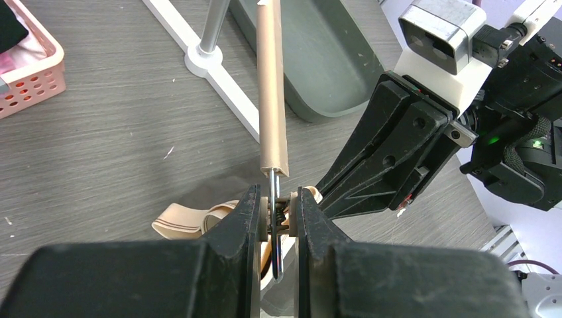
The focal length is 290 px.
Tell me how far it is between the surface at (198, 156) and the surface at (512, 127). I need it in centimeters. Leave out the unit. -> 37.3
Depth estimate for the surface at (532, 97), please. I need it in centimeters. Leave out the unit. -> 21.1
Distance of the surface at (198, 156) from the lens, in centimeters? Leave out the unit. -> 43.0
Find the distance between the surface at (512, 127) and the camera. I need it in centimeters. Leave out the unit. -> 24.2
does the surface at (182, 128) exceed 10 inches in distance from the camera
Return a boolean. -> True
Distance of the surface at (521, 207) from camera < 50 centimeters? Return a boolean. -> False
